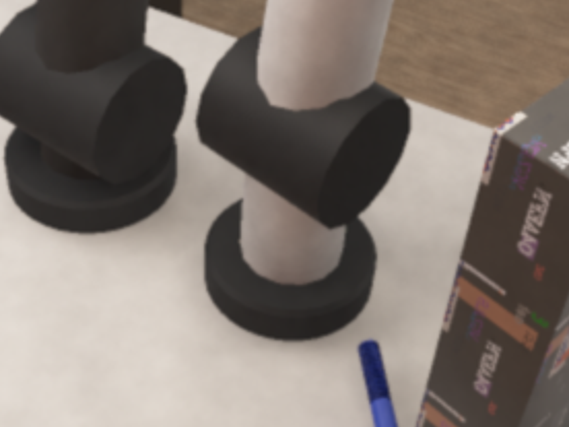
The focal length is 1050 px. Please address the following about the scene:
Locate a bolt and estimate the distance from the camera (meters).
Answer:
(384,421), 0.693 meters

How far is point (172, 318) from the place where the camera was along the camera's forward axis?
2.542 feet

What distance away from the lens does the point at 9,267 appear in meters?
0.799

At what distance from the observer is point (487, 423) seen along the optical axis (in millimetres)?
559

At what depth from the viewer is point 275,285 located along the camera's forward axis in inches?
29.81

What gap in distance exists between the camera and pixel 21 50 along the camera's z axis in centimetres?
77.1

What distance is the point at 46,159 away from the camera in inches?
32.55
